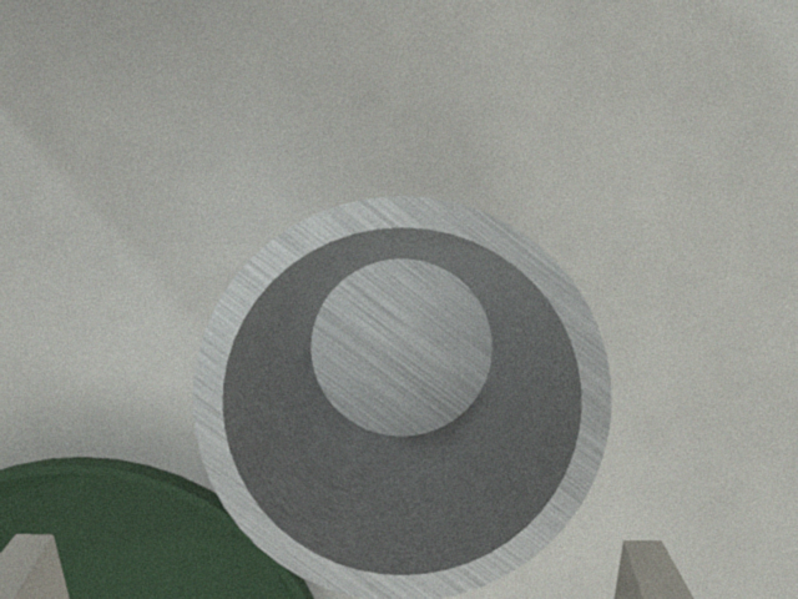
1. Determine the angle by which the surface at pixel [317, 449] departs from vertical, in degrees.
13
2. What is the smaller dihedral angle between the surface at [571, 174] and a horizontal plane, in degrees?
0
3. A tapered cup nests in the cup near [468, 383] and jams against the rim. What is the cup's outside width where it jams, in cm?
5.9
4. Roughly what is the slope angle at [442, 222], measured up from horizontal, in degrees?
0
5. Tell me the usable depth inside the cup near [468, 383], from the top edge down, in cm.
4.4
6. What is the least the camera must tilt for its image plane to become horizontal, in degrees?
9
